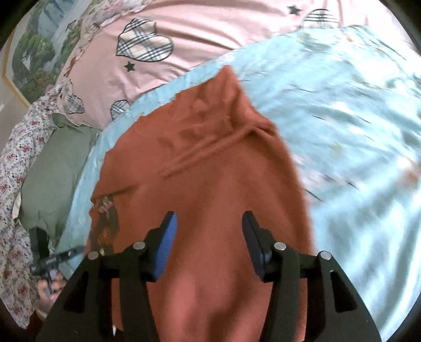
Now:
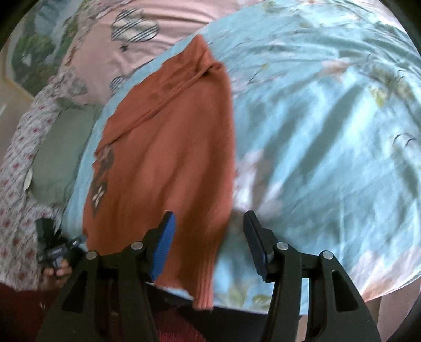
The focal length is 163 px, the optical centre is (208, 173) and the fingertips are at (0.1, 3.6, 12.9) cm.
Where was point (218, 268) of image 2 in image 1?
out of view
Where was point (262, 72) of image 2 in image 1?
[335, 159]
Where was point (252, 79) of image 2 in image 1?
[325, 169]
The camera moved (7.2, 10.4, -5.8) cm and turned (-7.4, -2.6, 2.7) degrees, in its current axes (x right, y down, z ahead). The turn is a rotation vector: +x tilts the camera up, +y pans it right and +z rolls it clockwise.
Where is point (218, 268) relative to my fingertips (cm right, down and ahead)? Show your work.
In image 1: out of view, so can't triangulate
Depth by eye ~ 11.2 cm
Right of the camera ~ 0.8 cm
Down from the camera ~ 7.4 cm
From the fingertips = (right, down, depth) - fingertips = (0.8, 7.4, 11.2) - (0.1, 3.6, 12.9) = (0.7, 3.8, -1.7) cm
Between the fingers? no
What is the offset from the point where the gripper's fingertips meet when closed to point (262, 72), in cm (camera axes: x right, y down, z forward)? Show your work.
In image 1: (335, 159)
Lens distortion: too large to triangulate
Depth by eye ~ 18.7 cm
Right of the camera ~ 7.6 cm
Down from the camera ~ -14.3 cm
From the fingertips = (right, down, depth) - fingertips = (7.6, -14.3, 18.7) - (0.1, 3.6, 12.9) = (7.5, -17.9, 5.8) cm
Between the fingers? no
